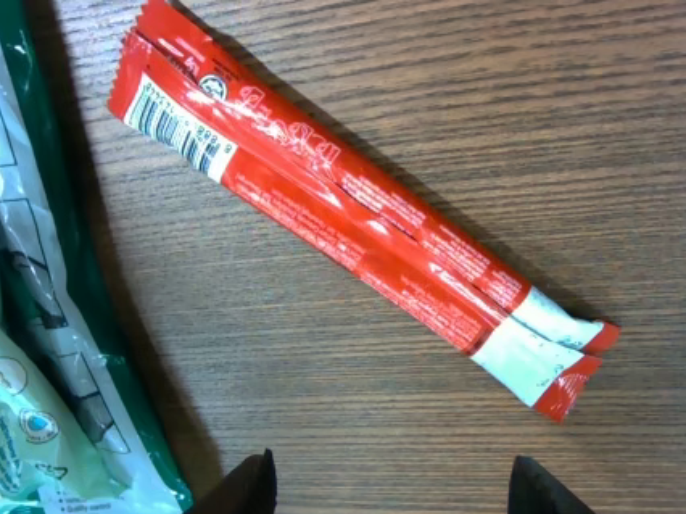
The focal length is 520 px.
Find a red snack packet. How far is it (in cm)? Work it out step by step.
Position in the image: (161, 103)
Opposite edges: (119, 70), (577, 393)
Span in pixels = sqrt((577 - 119)^2 + (393 - 70)^2) = 560 px
Physical span: about 15.3 cm
Depth = focal length * physical span / span in pixels = 520 * 15.3 / 560 = 14.2 cm
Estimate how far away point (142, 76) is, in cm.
13.6
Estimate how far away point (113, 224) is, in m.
0.161
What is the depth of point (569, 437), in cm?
16.1
